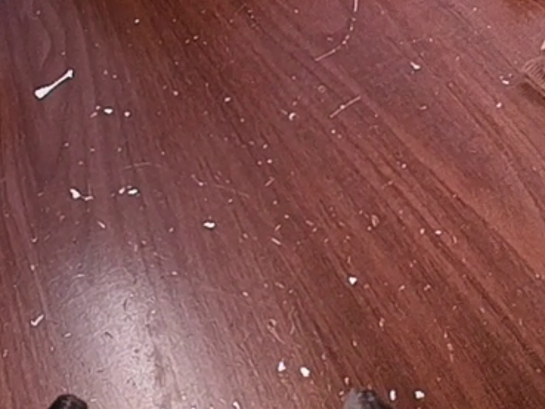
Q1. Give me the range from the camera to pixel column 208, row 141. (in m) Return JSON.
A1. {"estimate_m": 0.258}

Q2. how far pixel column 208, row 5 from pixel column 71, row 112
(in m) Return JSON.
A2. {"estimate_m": 0.116}

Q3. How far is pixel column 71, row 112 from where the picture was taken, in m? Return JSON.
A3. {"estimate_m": 0.298}

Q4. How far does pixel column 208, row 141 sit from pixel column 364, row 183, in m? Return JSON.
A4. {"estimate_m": 0.085}

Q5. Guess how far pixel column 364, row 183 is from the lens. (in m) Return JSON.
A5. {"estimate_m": 0.224}

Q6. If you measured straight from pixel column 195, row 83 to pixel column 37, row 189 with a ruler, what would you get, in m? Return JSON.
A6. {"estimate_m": 0.114}

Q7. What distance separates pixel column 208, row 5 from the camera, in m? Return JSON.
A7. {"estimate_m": 0.314}

